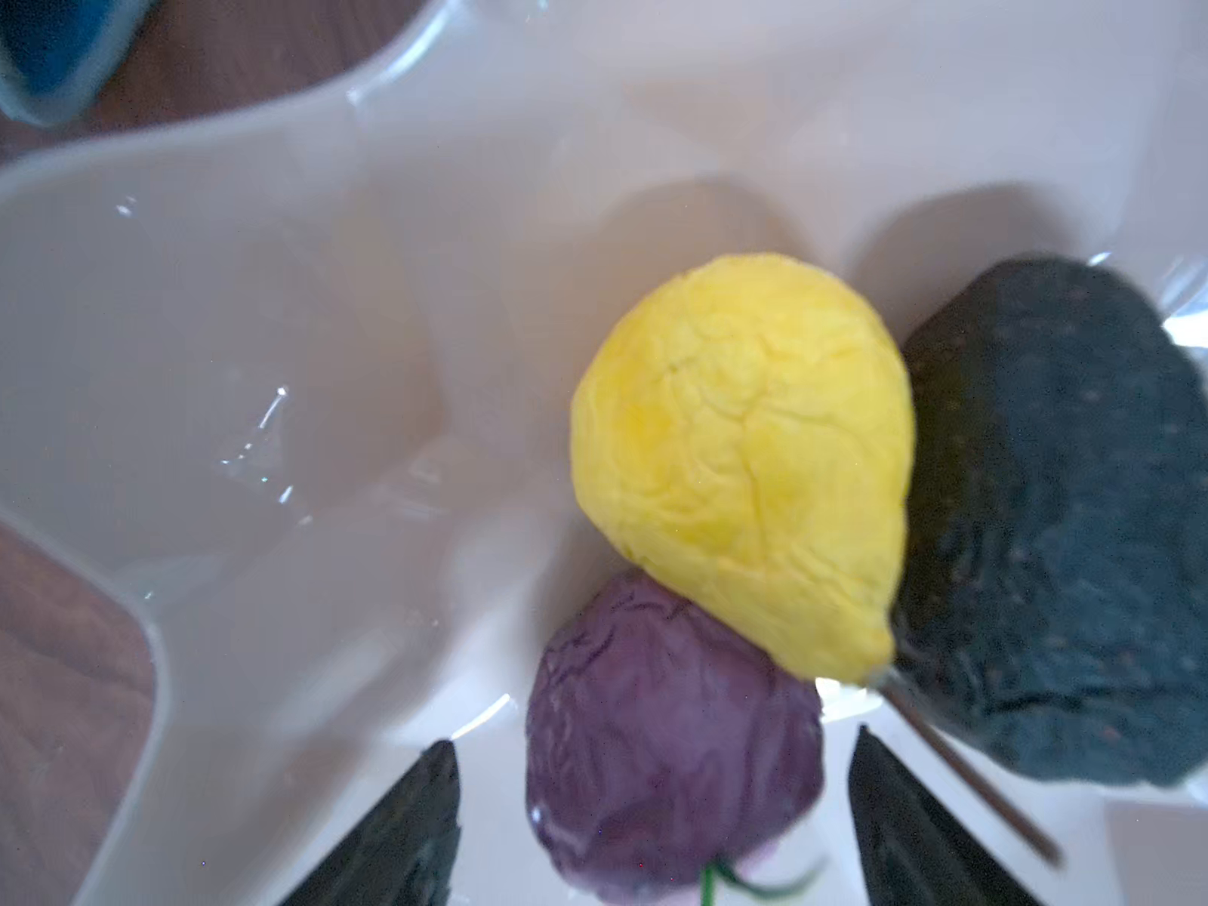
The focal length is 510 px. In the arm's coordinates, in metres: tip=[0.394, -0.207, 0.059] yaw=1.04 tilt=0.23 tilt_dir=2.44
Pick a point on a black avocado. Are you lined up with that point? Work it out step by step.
Black avocado: at (1067, 533)
Going straight down, the gripper lands at: (654, 761)
Gap right in the picture ~ 0.057 m
Gap up in the picture ~ 0.046 m
Picture right, in the arm's axes = (cos(yaw), sin(yaw)) = (cos(1.04), sin(1.04)) = (0.506, 0.862)
Picture up, in the arm's axes = (-sin(yaw), cos(yaw)) = (-0.862, 0.506)
Move = gap right * picture right + gap up * picture up = 0.057 * (0.506, 0.862) + 0.046 * (-0.862, 0.506) = (-0.011, 0.072) m
Target = tip + move = (0.394, -0.207) + (-0.011, 0.072) = (0.383, -0.135) m
Distance to move = sqrt((-0.011)**2 + 0.072**2) = 0.073 m
Lined up (within 0.02 m)? 0.073 >= 0.02, so no
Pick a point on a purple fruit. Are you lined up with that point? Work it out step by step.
Purple fruit: at (670, 746)
Going straight down, the gripper lands at: (654, 761)
Gap right in the picture ~ 0.002 m
Gap up in the picture ~ 0.013 m
Picture right, in the arm's axes = (cos(yaw), sin(yaw)) = (cos(1.04), sin(1.04)) = (0.506, 0.862)
Picture up, in the arm's axes = (-sin(yaw), cos(yaw)) = (-0.862, 0.506)
Move = gap right * picture right + gap up * picture up = 0.002 * (0.506, 0.862) + 0.013 * (-0.862, 0.506) = (-0.010, 0.008) m
Target = tip + move = (0.394, -0.207) + (-0.010, 0.008) = (0.384, -0.199) m
Distance to move = sqrt((-0.010)**2 + 0.008**2) = 0.013 m
Lined up (within 0.02 m)? 0.013 < 0.02, so yes
